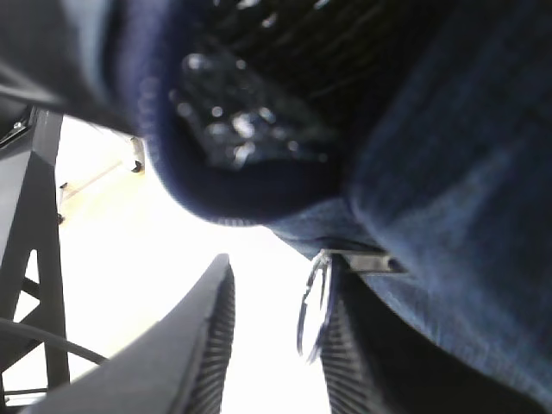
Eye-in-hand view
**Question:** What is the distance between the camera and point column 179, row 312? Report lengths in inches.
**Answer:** Depth: 3.4 in.

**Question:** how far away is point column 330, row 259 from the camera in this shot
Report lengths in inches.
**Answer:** Depth: 4.4 in.

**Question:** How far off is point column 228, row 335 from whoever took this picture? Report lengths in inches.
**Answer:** Somewhere near 4.2 in.

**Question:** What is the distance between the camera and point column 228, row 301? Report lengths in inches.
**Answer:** It's 4.2 in away.

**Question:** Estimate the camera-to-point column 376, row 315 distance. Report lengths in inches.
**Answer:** Somewhere near 3.3 in.

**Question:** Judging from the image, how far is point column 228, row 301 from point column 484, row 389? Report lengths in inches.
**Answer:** roughly 2.4 in

